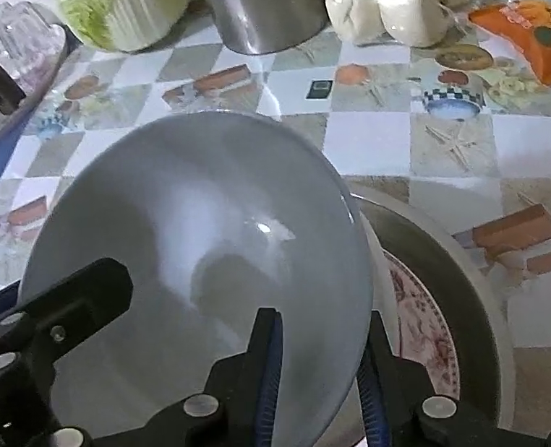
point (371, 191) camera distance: 24.5 centimetres
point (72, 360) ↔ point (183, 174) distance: 7.6 centimetres
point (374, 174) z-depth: 31.9 centimetres
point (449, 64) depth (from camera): 35.4 centimetres
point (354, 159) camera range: 33.0 centimetres
